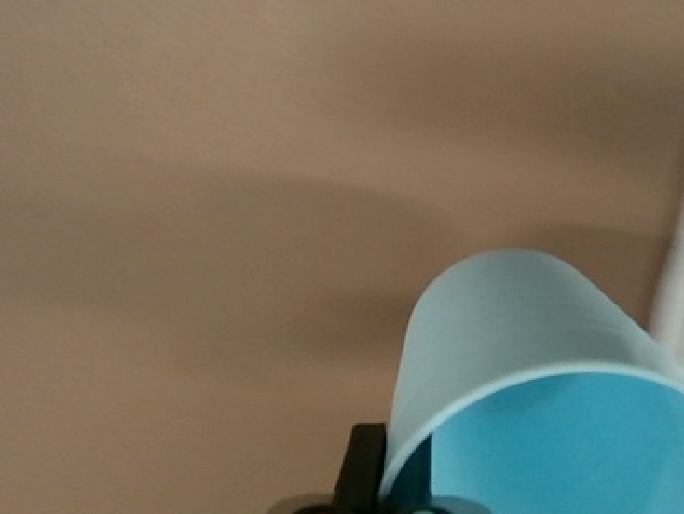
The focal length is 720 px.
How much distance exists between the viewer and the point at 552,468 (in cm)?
18.5

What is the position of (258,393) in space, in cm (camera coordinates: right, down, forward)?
(-3.0, 5.1, 27.7)

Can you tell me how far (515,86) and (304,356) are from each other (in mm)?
123

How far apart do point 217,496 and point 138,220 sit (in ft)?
0.37

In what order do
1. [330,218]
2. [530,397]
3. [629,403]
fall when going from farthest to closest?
1. [330,218]
2. [530,397]
3. [629,403]

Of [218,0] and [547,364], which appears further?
[218,0]

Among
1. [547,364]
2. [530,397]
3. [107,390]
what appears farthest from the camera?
[107,390]

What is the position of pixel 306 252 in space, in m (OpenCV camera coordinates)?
(-0.012, -0.002, 0.258)

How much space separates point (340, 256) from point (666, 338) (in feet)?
0.40

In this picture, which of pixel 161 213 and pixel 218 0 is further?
pixel 161 213

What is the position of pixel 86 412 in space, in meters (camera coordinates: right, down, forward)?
(-0.094, 0.058, 0.286)

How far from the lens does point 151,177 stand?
25.6cm

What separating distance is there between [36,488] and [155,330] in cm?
8.4

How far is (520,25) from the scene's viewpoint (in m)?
0.23

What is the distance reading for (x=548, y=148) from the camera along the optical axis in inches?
9.38

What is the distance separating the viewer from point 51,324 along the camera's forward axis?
10.88 inches

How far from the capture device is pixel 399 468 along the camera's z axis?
5.34 inches

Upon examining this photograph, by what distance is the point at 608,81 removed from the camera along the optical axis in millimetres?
229

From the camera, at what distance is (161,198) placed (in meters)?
0.26

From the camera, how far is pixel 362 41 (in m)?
0.23

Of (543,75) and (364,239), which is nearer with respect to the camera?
(543,75)

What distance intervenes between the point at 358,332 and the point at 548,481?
0.10 metres
